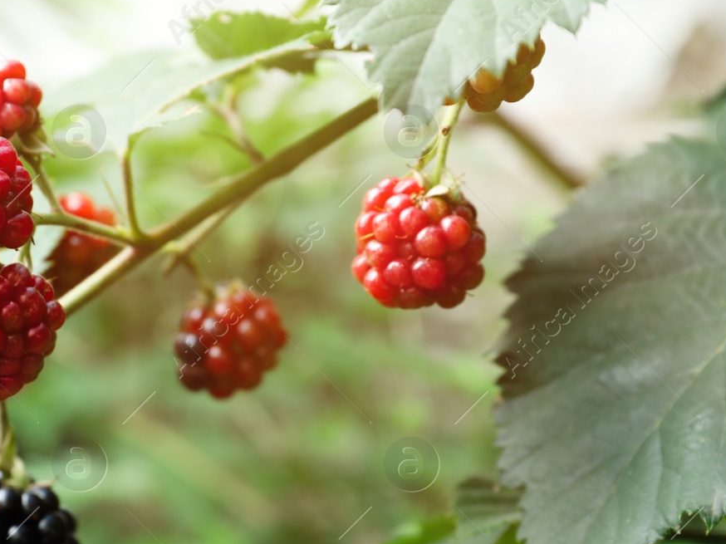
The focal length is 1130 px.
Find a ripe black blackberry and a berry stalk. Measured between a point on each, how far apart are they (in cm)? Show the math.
Ripe black blackberry: pixel (13, 533), depth ≈ 17.5 cm
Berry stalk: pixel (217, 203), depth ≈ 18.2 cm
Gap in the image plane ≈ 6.1 cm
Depth gap = 18.2 - 17.5 = 0.7 cm
Total distance = √(gap in the image plane² + depth gap²) = √(6.1² + 0.7²) = 6.1 cm
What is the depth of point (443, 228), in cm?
16.1
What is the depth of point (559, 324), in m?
0.189
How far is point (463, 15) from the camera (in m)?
0.138
